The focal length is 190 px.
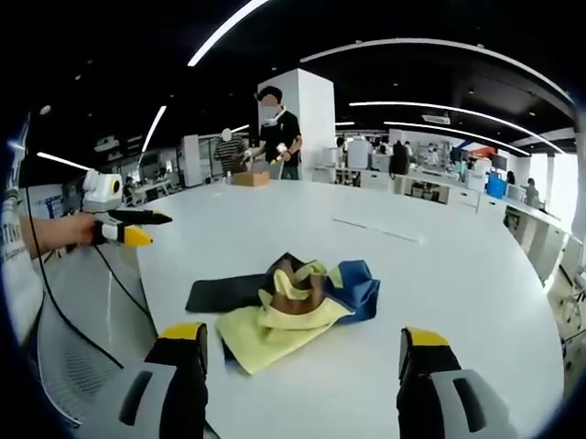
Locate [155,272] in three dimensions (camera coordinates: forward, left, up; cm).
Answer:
(36.8, 35.2, -8.7)

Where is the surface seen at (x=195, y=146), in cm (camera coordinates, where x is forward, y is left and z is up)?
(471.3, 312.2, 267.1)

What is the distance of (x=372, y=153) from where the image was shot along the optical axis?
7.624 feet

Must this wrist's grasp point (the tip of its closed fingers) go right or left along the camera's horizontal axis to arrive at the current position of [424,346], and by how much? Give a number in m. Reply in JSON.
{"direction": "right", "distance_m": 0.050}

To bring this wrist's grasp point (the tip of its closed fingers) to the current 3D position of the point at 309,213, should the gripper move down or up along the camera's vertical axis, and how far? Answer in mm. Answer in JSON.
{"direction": "up", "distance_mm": 136}

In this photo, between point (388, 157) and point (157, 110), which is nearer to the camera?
point (388, 157)

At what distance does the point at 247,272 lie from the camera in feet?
1.206

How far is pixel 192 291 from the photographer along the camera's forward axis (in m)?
0.312

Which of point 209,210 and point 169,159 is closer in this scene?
point 209,210

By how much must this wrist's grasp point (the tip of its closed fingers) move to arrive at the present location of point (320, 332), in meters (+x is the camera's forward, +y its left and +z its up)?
(0.095, -0.015, -0.066)

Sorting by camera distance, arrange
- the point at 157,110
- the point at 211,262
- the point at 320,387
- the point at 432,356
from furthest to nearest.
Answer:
the point at 157,110 → the point at 211,262 → the point at 320,387 → the point at 432,356

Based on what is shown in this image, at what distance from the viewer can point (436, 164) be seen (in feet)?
13.563

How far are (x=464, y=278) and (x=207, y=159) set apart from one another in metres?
6.239

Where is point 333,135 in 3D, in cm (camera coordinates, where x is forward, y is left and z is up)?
(320.3, -61.4, 185.9)

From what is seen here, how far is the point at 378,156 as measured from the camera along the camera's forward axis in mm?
2187

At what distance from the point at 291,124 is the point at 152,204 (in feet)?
4.433

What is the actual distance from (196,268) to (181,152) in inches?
234.55

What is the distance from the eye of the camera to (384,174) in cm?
213.5

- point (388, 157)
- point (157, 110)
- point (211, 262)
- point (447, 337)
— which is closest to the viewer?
point (447, 337)

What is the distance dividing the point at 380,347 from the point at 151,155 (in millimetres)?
6380

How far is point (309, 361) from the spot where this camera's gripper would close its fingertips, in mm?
110

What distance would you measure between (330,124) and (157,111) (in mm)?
4048

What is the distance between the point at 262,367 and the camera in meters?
0.185

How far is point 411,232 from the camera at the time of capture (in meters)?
0.504

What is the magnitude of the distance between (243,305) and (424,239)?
0.480m

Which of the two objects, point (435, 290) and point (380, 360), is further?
point (435, 290)

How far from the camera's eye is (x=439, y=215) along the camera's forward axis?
0.644 meters
